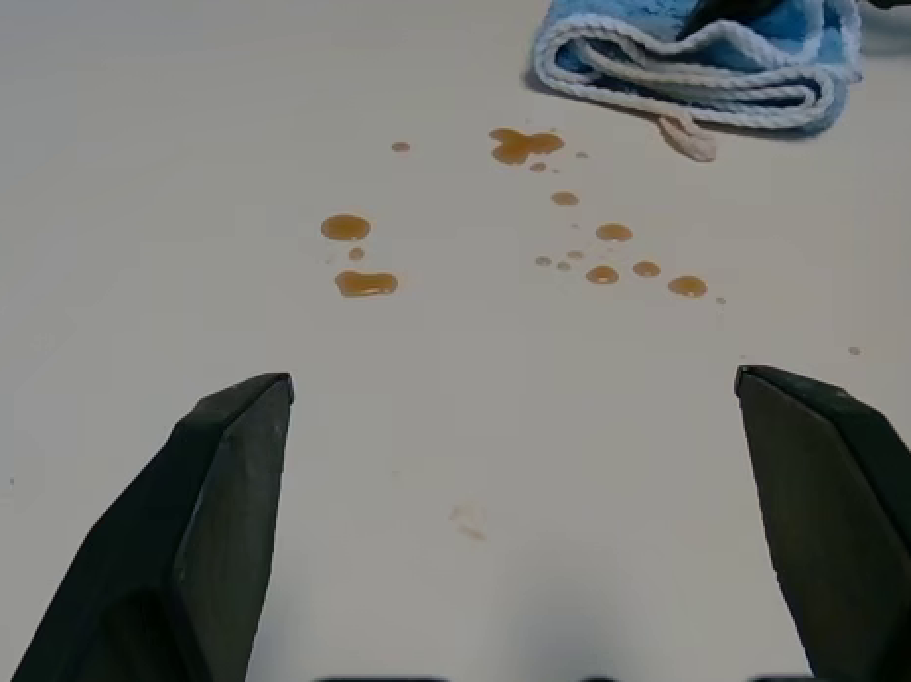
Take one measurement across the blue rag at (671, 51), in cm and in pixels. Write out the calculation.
True size: about 16.2 cm
Endpoints: (542, 29), (848, 83)
Apparent size = sqrt((848 - 542)^2 + (83 - 29)^2) = 311 px
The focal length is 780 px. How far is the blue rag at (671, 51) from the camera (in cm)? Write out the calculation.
Distance = focal length * true size / apparent size = 780 * 16.2 / 311 = 40.6 cm
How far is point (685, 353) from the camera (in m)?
0.283
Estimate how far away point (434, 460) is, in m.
0.241
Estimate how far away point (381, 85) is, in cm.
43.4
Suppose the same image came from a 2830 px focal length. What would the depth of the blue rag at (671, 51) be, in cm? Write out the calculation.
Distance = focal length * true size / apparent size = 2830 * 16.2 / 311 = 147.4 cm
